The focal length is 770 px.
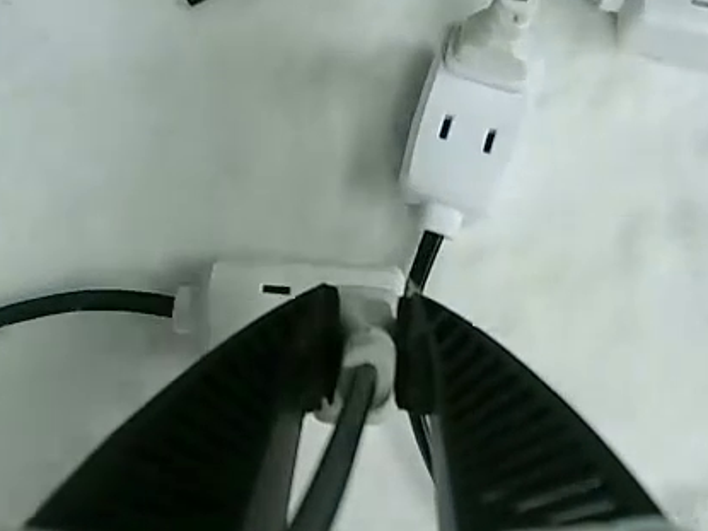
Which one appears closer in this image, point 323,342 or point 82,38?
point 323,342

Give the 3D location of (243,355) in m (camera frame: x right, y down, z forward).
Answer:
(-0.016, 0.013, 0.115)

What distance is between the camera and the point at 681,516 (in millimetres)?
197

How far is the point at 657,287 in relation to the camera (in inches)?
8.20

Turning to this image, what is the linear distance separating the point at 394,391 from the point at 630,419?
0.102 m

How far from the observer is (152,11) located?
0.226 metres

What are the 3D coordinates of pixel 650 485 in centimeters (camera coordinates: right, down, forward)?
(7.5, 5.6, 20.0)

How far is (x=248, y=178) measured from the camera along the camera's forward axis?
8.40 inches

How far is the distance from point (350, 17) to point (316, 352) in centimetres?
13.6

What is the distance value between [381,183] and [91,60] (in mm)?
90

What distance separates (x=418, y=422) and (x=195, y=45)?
0.123 metres

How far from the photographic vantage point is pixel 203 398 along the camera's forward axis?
106 millimetres

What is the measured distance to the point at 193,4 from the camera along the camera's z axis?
224 millimetres

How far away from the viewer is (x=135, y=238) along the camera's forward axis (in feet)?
0.683

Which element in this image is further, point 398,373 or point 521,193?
point 521,193

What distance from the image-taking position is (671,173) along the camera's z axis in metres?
0.215

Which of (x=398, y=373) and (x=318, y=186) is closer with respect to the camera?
(x=398, y=373)
